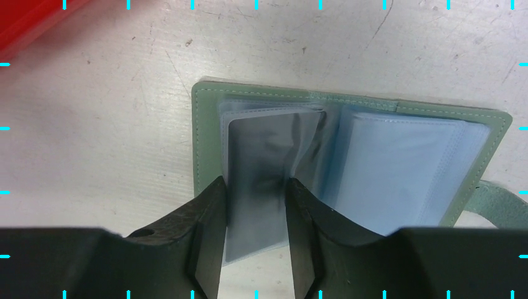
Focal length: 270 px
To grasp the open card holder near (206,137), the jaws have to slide left.
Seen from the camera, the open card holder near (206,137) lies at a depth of 6 inches.
